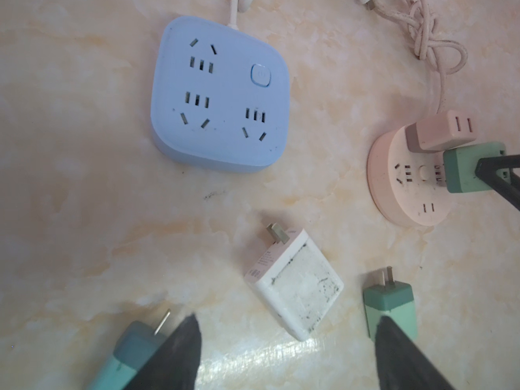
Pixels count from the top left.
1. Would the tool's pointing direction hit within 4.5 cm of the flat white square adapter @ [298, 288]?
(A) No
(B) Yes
(A)
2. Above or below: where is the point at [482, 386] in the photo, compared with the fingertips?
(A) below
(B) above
(A)
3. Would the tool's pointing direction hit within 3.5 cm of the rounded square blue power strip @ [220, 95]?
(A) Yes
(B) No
(B)
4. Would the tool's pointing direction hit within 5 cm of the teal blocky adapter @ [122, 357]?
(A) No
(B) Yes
(A)
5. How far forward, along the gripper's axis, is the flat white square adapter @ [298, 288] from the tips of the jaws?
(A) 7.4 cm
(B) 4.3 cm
(A)
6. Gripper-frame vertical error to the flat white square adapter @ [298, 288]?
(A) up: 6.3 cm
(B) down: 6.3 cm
(B)
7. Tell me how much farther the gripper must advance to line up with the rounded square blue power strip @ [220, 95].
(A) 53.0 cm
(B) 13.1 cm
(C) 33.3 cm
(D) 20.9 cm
(B)
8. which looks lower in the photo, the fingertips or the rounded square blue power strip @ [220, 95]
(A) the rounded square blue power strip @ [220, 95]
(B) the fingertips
(B)
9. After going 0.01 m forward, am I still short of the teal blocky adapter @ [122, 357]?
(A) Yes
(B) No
(A)
